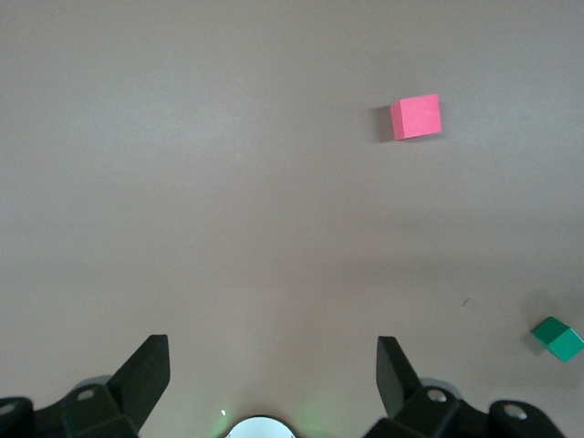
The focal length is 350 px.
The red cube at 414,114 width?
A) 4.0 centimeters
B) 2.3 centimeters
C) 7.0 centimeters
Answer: C)
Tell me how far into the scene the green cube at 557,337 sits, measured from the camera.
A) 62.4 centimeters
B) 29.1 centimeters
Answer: A)
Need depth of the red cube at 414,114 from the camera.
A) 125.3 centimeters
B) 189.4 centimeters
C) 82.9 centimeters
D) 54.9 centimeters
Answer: D)
